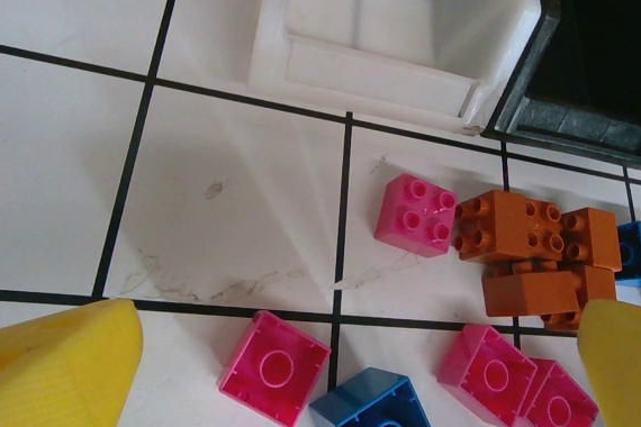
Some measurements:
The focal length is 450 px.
* **object width the orange-brown lego at (x=590, y=236) (metres):** 0.026
* **the pink brick at (x=485, y=371) camera range (metres):** 0.197
* **farther one between the pink lego at (x=270, y=375) and the orange-brown lego at (x=590, y=236):** orange-brown lego
